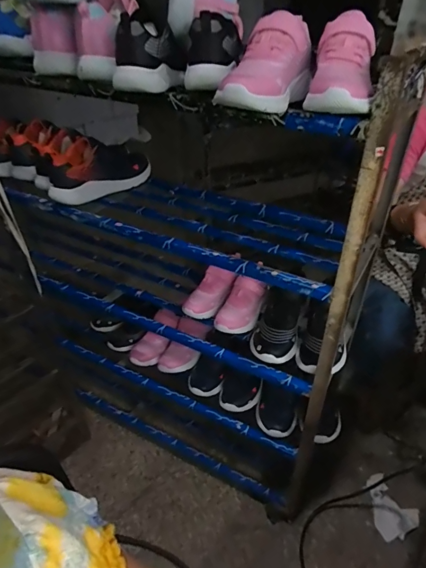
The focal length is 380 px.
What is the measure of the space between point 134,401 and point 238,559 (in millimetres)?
590

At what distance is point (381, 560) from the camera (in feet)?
3.046

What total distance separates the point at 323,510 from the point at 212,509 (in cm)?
32.6

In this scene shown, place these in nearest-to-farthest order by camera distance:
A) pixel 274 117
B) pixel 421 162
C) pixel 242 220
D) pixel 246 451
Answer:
pixel 274 117 < pixel 242 220 < pixel 421 162 < pixel 246 451

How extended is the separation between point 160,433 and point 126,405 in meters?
0.207

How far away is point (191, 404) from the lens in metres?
0.979

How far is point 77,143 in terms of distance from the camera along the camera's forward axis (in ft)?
2.793

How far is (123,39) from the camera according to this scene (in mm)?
536

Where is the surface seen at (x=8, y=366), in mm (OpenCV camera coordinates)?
(-603, 248, 1154)

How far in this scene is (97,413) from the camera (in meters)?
1.305

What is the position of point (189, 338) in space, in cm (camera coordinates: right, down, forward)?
(-5.2, 12.4, 85.0)

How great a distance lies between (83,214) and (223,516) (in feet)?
2.958

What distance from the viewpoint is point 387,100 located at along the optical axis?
1.382 feet

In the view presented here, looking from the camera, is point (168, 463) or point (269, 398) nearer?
point (269, 398)

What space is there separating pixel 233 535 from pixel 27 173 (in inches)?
42.59

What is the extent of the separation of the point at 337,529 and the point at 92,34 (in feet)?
4.115

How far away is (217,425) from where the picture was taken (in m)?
1.186

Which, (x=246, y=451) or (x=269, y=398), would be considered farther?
(x=246, y=451)

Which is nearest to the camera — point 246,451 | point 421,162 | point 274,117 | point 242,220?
point 274,117

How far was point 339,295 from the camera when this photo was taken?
1.885 ft

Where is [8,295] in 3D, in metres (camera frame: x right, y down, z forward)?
(-0.541, 0.033, 1.047)

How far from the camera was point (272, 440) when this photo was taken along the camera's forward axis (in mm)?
885

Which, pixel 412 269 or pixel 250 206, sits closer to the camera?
pixel 250 206
